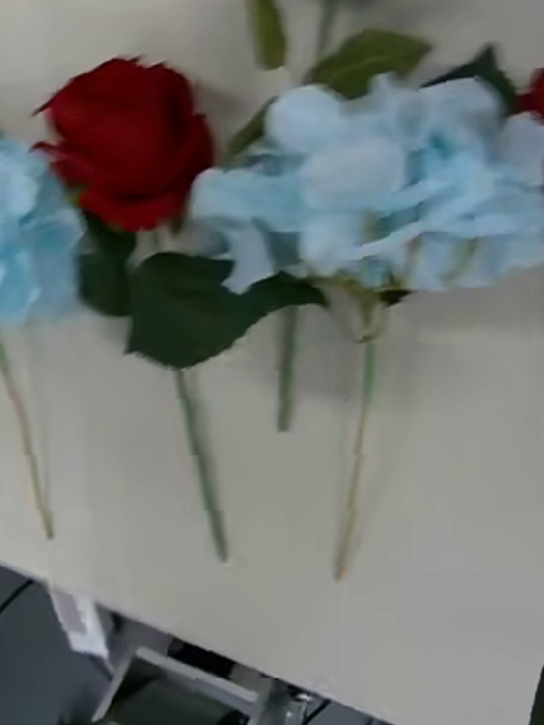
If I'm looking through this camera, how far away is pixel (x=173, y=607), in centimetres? The depth is 50.7 centimetres.
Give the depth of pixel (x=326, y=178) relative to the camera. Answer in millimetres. Somewhere near 258 millimetres.
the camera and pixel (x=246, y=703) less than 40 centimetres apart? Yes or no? No
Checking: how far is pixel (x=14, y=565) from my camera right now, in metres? That's 0.576 metres.
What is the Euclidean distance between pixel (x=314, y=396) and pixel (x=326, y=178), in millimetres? The distance is about 160 millimetres.
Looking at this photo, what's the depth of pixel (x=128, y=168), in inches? Around 12.6 inches.
